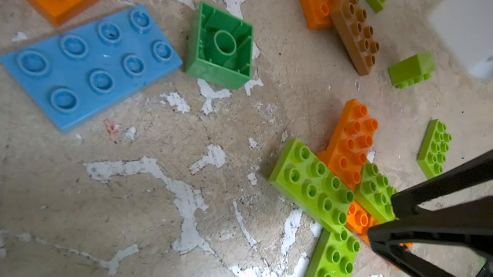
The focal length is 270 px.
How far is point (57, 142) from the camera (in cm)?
11.6
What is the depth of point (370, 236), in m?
0.155
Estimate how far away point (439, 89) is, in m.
0.349
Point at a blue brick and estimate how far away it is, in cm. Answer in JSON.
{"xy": [78, 72], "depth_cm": 11.5}
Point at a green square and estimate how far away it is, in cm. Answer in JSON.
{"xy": [221, 44], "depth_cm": 15.1}
